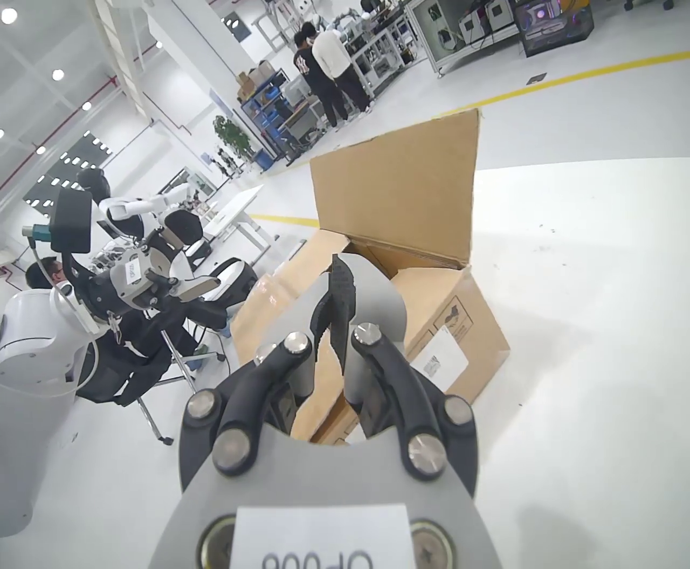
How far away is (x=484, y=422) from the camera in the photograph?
269 millimetres

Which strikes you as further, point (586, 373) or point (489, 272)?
point (489, 272)

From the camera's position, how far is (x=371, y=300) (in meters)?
0.098

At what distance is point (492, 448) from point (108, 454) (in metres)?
3.175

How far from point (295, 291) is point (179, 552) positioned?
336mm

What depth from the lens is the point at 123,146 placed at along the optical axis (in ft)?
19.791

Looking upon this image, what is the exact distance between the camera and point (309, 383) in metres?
0.089

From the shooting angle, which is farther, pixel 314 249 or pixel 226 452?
pixel 314 249

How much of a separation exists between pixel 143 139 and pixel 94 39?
213.5cm

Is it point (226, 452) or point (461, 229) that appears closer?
point (226, 452)

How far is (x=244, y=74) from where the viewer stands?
4965mm

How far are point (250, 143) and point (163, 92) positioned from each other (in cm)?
249.4

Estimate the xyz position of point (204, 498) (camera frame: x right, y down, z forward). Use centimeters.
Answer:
(-2.6, 4.5, 4.9)

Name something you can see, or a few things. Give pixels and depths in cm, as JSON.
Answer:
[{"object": "white tag", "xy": [318, 545], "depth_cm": 4.3}]

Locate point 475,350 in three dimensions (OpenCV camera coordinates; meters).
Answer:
(0.141, 0.076, 0.256)

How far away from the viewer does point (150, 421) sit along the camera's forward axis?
65.34 inches

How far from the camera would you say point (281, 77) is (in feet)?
16.487

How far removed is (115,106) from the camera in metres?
5.776
